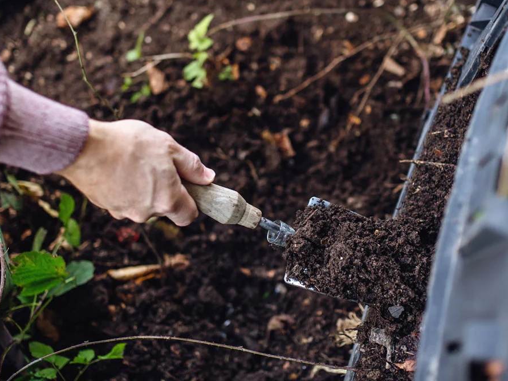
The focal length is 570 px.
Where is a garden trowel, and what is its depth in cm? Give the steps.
Location: (236, 211)
Edges: (184, 185), (288, 236)
Span in the image = sqrt((288 - 184)^2 + (236 - 185)^2) = 116 px
Actual span: about 11.3 cm
Depth = focal length * actual span / span in the image = 570 * 11.3 / 116 = 55.5 cm
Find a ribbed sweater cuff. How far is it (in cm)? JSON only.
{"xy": [39, 133], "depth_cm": 46.9}
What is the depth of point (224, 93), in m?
0.827
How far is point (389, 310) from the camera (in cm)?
54.1
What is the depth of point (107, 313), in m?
0.729
